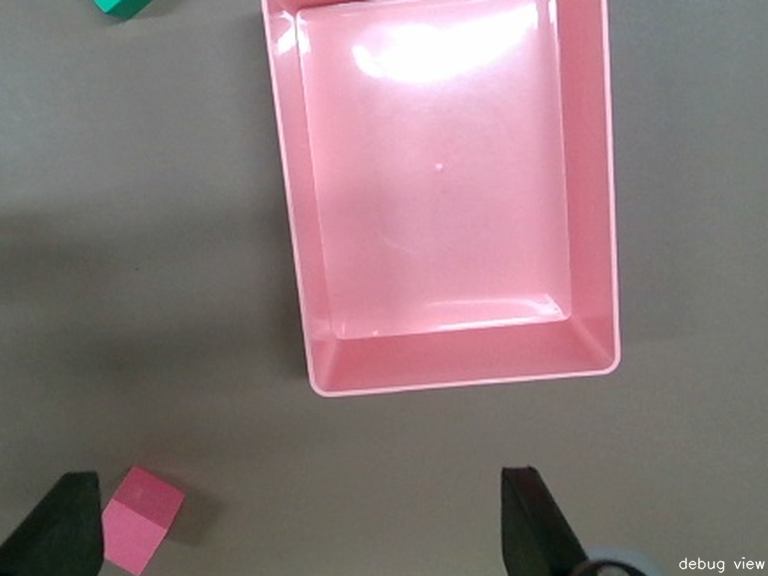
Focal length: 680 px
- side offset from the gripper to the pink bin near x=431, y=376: Right 8.2cm.
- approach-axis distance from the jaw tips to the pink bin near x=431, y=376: 37.2cm.
